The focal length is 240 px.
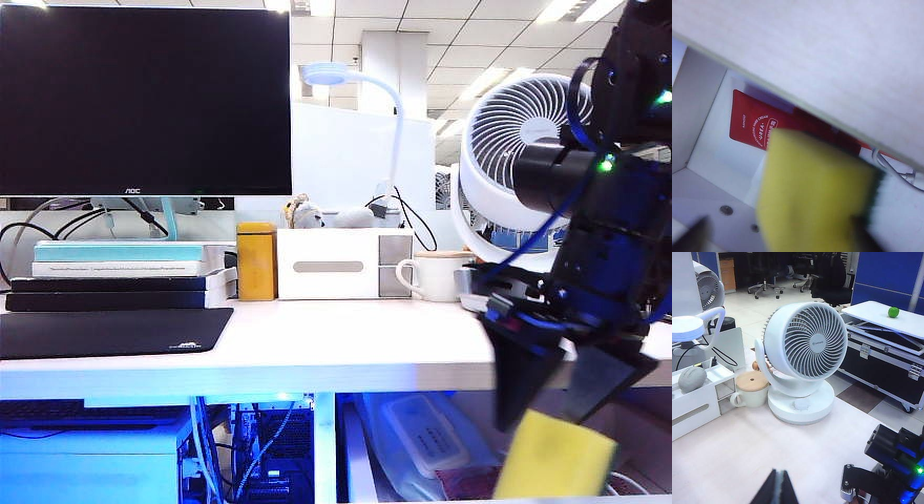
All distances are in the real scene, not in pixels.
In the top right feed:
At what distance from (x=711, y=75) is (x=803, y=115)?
0.089 meters

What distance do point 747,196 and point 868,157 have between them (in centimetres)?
12.7

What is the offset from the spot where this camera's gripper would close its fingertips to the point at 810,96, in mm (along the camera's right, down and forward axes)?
(10, -44, -41)

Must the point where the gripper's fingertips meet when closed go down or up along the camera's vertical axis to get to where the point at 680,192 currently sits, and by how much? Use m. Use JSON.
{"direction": "down", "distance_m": 0.024}

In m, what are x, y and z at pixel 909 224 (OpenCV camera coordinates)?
(0.102, 0.090, 0.218)

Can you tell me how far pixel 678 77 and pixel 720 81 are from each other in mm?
54

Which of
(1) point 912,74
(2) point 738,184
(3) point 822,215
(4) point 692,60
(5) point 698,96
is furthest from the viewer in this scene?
(2) point 738,184

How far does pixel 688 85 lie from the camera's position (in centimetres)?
19.2

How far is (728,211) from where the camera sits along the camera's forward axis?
0.228 meters

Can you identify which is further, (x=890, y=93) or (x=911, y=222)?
(x=911, y=222)

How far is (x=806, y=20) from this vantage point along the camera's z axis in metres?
0.052

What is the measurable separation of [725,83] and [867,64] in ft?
0.661

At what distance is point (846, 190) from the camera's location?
8.8 centimetres

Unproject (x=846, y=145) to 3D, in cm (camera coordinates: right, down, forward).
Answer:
(4.0, 1.6, 19.6)

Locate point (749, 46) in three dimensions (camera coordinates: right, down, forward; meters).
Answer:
(-0.011, -0.019, 0.056)

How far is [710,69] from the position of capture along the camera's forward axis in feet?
0.681

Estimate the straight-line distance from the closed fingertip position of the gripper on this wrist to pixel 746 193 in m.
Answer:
0.159

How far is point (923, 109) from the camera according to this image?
0.050 m

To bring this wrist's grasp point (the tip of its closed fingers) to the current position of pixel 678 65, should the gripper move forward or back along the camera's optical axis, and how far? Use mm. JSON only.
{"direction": "forward", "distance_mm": 76}

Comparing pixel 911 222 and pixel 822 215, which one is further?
pixel 911 222

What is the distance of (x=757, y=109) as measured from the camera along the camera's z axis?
20.9 centimetres

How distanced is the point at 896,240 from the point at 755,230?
13.2 cm

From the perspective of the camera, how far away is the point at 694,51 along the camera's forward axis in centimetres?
18.0

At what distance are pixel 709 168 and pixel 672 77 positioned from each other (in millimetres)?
110

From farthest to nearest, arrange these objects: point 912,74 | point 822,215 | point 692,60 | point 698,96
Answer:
point 698,96 > point 692,60 > point 822,215 > point 912,74

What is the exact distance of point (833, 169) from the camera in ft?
0.283
